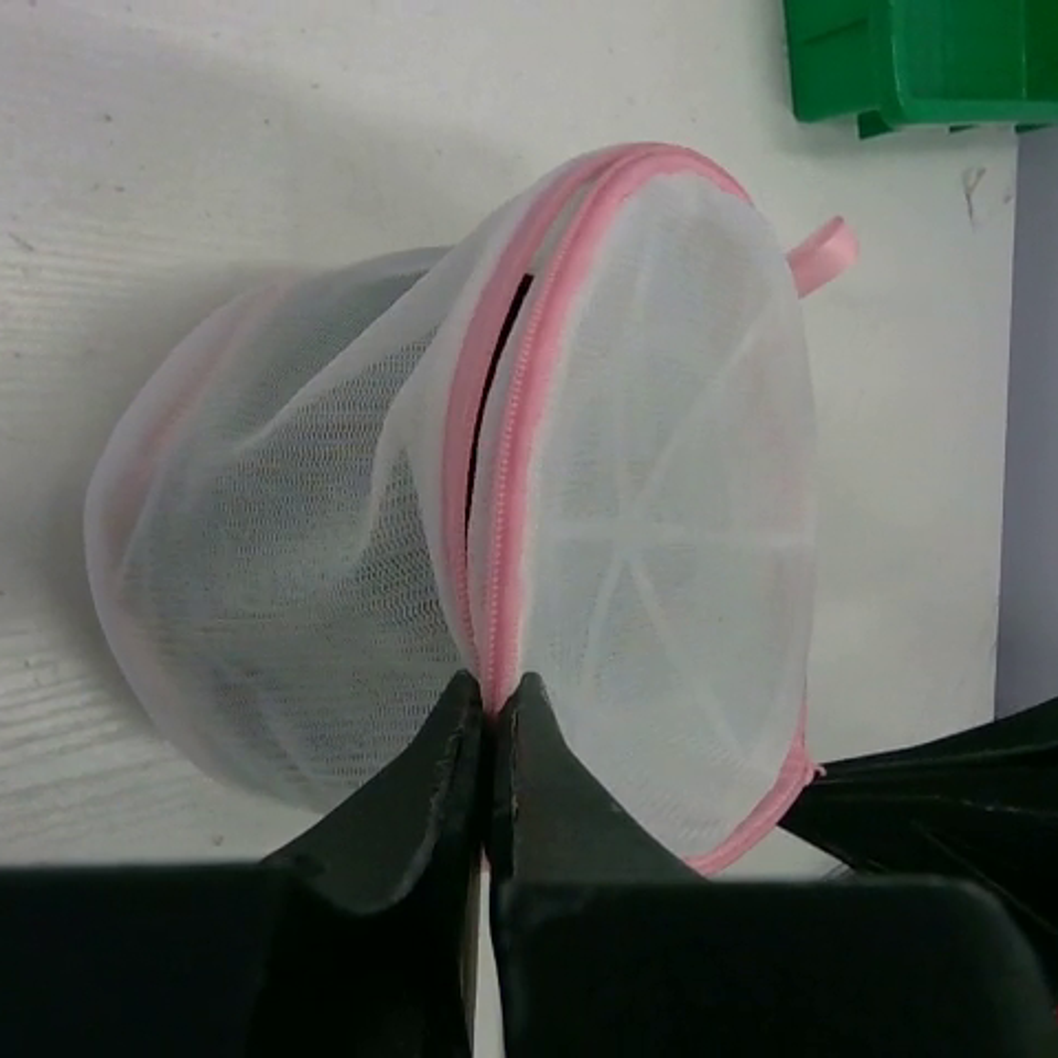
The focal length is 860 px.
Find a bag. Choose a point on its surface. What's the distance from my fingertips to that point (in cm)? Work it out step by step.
Where the fingertips would meet: at (510, 678), depth ≈ 14.8 cm
Bag: at (512, 452), depth ≈ 13.1 cm
Ahead = object depth - fingertip depth = 13.1 - 14.8 = -1.7 cm
Right of the fingertips ≈ 0.1 cm
Down from the fingertips ≈ -3.7 cm
Distance = sqrt(ahead^2 + right^2 + down^2) = sqrt((-1.7)^2 + 0.1^2 + (-3.7)^2) = 4.1 cm
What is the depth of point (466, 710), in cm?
11.8
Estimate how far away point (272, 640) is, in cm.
18.7
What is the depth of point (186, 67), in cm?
23.4
